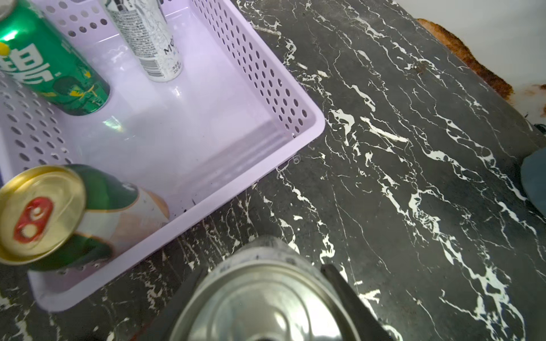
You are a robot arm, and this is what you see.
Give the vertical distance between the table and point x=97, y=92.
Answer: 0.8 inches
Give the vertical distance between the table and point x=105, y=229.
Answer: 3.9 inches
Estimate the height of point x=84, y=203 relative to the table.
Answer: 4.5 inches
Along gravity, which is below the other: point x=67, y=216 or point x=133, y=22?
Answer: point x=133, y=22
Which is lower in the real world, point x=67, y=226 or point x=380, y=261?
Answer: point x=380, y=261
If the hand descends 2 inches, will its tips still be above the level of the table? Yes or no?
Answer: yes
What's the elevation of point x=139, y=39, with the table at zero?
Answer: 2.6 inches
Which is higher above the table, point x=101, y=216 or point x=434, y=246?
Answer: point x=101, y=216
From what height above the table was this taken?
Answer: 9.3 inches
